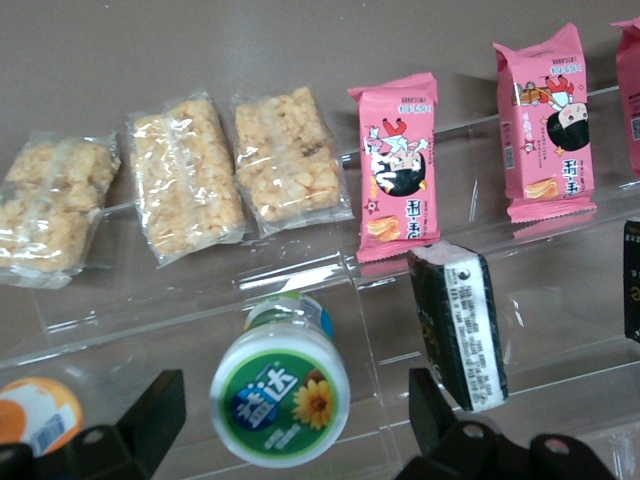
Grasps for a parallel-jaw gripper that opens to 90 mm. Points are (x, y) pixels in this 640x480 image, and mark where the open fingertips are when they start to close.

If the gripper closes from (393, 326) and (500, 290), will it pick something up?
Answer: Yes

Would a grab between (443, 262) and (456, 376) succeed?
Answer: No

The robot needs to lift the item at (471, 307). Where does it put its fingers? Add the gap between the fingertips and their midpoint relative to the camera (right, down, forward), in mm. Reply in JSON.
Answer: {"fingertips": [[392, 331], [506, 308]], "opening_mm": 63, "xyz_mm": [67, 43, 206]}

